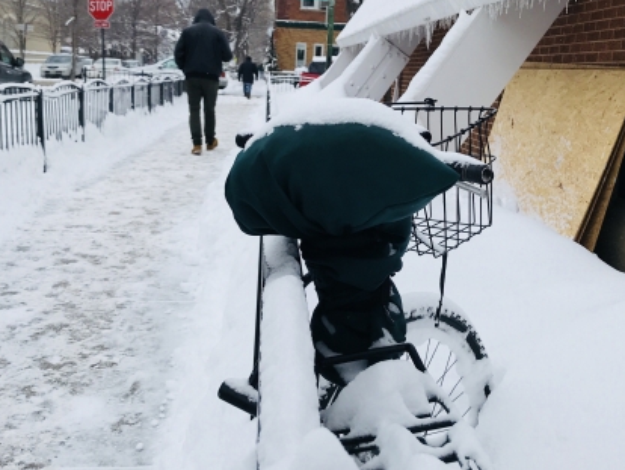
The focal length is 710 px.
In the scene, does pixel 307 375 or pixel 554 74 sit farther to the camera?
pixel 554 74

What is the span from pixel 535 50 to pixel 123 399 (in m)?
4.63

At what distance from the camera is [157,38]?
183 ft

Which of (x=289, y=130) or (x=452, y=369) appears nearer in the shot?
(x=289, y=130)

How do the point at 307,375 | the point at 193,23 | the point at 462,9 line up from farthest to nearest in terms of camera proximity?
the point at 193,23 → the point at 462,9 → the point at 307,375

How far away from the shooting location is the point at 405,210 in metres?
1.72

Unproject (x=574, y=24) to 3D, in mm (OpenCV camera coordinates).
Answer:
(2088, -1670, 5480)

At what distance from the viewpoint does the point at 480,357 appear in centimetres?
271

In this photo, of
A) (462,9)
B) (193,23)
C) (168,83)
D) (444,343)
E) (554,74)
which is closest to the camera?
(444,343)

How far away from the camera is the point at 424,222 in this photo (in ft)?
8.13

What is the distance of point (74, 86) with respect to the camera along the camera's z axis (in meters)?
10.5

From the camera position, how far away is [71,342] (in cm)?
417

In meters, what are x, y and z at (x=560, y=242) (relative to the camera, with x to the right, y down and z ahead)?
(1.58, 0.05, 4.47)

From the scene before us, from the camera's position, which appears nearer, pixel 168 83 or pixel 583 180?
pixel 583 180

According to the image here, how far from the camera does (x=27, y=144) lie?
28.3 feet

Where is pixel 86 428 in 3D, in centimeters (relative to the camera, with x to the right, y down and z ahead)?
(-102, 87, 329)

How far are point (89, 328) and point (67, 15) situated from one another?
47.0 meters

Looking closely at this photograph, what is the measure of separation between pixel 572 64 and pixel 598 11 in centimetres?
46

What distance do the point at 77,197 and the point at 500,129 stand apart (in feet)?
15.0

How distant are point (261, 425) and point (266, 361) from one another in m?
0.18

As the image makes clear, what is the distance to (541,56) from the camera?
19.9 feet

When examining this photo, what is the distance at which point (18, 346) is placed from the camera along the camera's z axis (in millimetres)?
4078

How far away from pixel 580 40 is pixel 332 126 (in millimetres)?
4420
